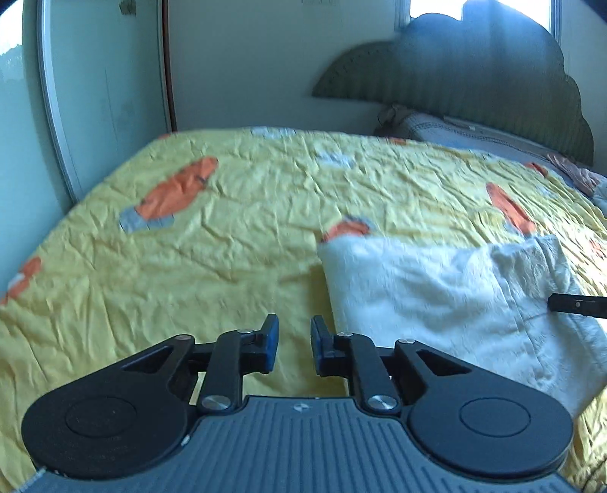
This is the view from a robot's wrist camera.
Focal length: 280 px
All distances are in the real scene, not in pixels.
Now find how far point (340, 53) is from point (365, 306). Tell me briefly.
About 128.4 cm apart.

Could you estimate how far point (365, 306) is from the camera? Answer in a sentence.
That's 20.3 cm.

closest to cam between point (340, 53) and point (387, 257)? Answer in a sentence.
Point (387, 257) is the nearer one.

Find the distance between point (491, 337) and the camera. Answer in a sentence.
Its depth is about 19.2 cm.

